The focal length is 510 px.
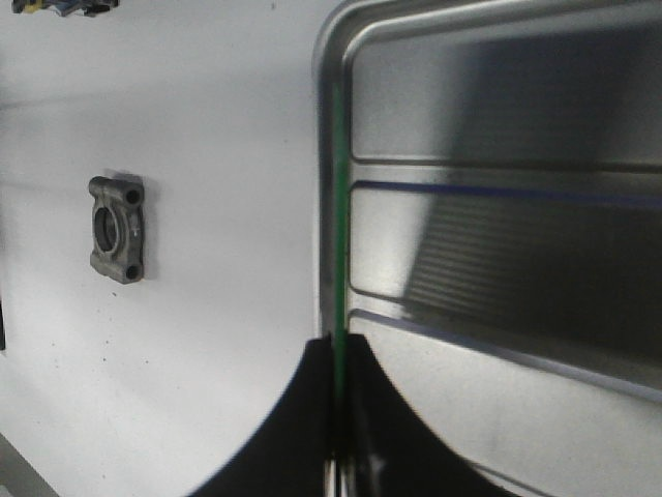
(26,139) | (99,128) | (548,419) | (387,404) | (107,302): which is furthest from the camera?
(26,139)

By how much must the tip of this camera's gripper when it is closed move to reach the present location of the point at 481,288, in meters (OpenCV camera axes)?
(0.040, -0.018, 0.025)

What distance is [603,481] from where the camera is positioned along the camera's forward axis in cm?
12.8

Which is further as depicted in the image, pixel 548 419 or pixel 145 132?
pixel 145 132

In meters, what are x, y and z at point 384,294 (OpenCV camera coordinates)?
(0.018, 0.019, 0.164)

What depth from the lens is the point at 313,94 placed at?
0.165m

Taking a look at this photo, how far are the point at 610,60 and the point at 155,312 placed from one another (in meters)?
0.234

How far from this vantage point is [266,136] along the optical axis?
197 millimetres

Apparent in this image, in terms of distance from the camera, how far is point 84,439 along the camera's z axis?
0.361 metres

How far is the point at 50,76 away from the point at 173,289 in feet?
0.558

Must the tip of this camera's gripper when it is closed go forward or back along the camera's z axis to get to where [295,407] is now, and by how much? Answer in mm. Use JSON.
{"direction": "back", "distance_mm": 33}

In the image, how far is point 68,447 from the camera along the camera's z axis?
38.4cm

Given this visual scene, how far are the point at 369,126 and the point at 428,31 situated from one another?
3.2 centimetres

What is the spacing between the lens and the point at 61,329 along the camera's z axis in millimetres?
363

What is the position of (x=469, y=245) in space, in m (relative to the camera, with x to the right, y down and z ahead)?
(0.039, 0.003, 0.143)

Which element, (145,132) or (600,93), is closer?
(600,93)

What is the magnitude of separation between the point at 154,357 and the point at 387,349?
0.162m

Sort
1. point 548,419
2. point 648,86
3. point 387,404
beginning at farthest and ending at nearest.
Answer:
point 548,419 > point 648,86 > point 387,404

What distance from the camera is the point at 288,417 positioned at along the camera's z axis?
0.265ft

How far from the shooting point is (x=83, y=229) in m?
0.317

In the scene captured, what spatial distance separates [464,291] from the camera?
145 mm

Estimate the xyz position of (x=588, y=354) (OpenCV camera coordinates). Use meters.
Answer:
(0.064, 0.029, 0.126)

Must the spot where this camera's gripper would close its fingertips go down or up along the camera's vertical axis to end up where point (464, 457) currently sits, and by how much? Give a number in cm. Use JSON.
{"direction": "down", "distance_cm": 3.4}

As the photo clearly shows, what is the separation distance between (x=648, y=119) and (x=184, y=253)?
19.6 centimetres

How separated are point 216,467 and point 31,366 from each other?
0.250 meters

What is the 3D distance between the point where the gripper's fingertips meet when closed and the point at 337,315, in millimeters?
56

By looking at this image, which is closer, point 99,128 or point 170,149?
point 170,149
